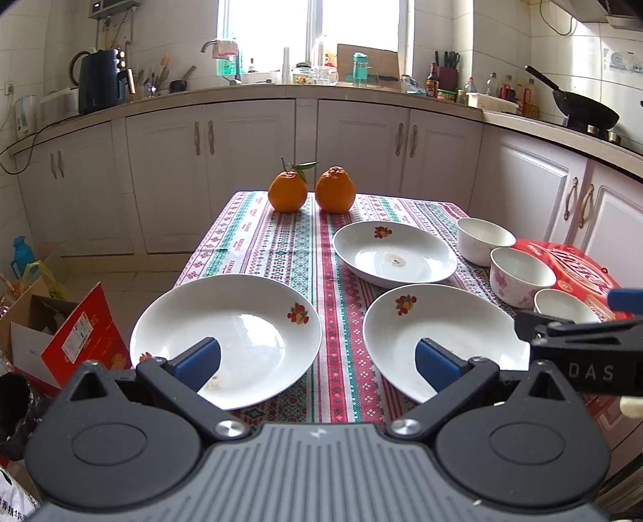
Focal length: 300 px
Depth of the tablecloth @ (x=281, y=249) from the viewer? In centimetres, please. 45.8 cm.
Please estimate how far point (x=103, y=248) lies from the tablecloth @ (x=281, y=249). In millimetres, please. 1344 mm.
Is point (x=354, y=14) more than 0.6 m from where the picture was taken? Yes.
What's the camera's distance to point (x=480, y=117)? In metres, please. 1.042 m.
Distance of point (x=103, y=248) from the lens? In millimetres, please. 1271 mm.
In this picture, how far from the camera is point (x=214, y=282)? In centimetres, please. 32.6 cm.
